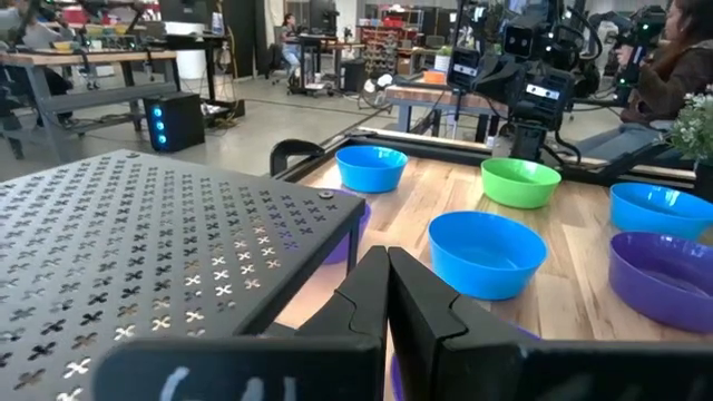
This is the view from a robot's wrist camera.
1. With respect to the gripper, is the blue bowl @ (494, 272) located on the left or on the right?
right
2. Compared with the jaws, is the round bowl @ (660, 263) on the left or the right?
right
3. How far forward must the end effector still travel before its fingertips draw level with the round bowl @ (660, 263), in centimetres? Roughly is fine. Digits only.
26
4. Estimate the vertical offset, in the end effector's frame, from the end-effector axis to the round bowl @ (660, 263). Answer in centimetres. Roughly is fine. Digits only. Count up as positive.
-15
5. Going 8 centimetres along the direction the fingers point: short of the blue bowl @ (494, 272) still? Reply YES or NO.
YES
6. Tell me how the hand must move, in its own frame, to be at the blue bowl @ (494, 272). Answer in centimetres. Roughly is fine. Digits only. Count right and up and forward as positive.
(11, -12, 19)
